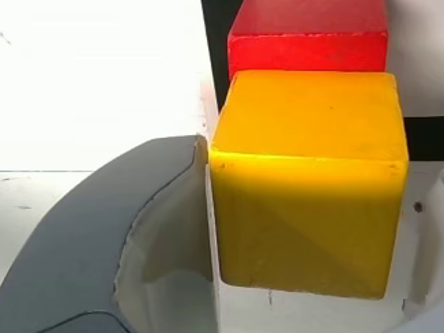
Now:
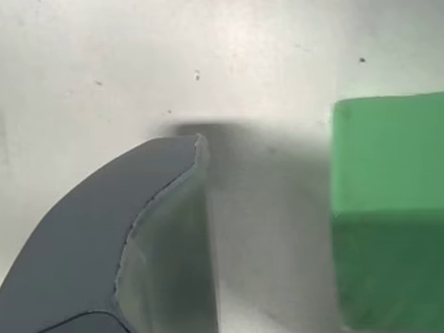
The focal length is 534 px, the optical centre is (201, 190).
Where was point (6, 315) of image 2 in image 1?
on the gripper
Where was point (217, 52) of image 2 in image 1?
out of view
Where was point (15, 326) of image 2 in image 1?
on the gripper
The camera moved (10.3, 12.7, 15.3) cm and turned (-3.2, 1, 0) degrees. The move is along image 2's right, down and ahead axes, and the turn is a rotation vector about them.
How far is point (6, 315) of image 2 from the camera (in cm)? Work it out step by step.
Match in image 1: it moves with the camera, so can't triangulate
Depth by eye ≈ 7.8 cm
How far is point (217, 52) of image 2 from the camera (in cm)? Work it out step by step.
Match in image 1: out of view, so can't triangulate
Depth by eye ≈ 12.9 cm
